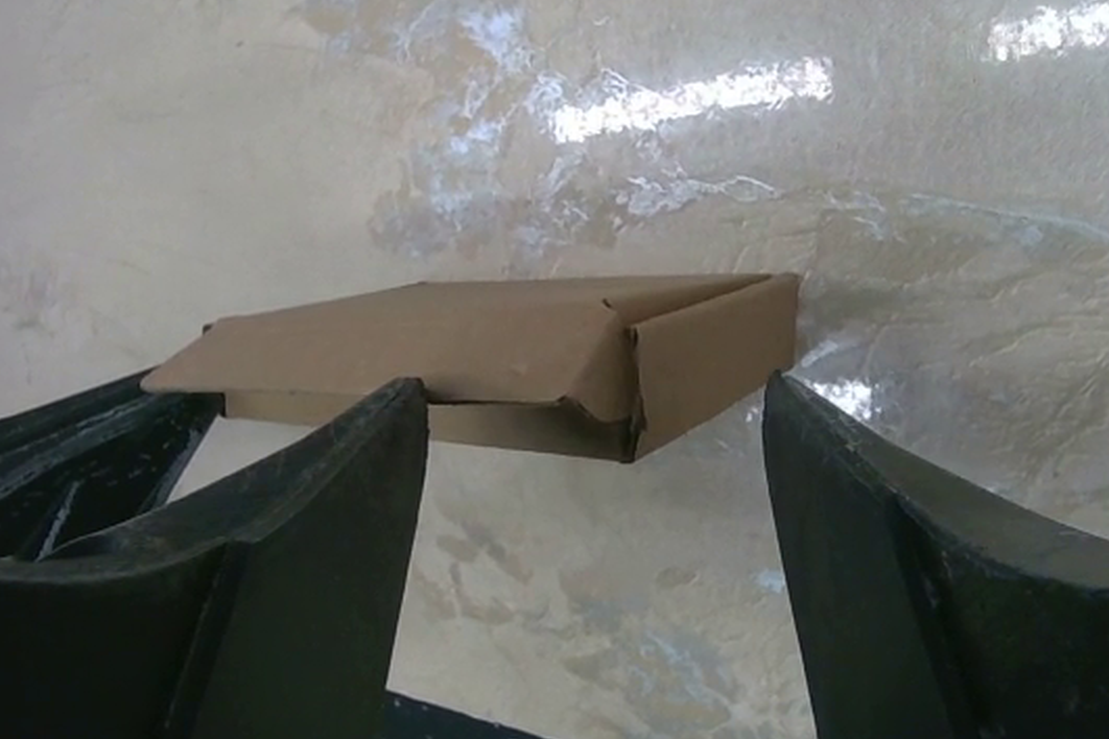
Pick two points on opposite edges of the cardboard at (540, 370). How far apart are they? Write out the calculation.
True size ≈ 16.3 cm
Endpoints: (145, 381), (790, 364)
Size in the image = √((790 - 145)² + (381 - 364)²) = 645 px
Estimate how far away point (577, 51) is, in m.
0.238
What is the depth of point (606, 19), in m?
0.232
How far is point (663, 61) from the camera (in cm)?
22.4
